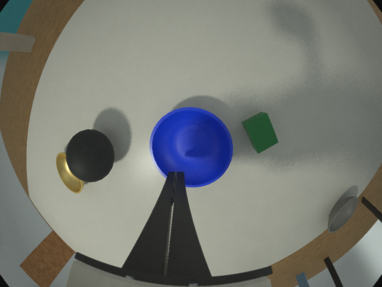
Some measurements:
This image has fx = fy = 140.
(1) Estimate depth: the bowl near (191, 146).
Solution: 161 mm
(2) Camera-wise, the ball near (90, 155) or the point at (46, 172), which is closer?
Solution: The ball near (90, 155)
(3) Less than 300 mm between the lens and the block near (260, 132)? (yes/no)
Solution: Yes
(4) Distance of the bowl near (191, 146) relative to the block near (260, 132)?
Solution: 76 mm
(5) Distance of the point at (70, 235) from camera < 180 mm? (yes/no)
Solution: No
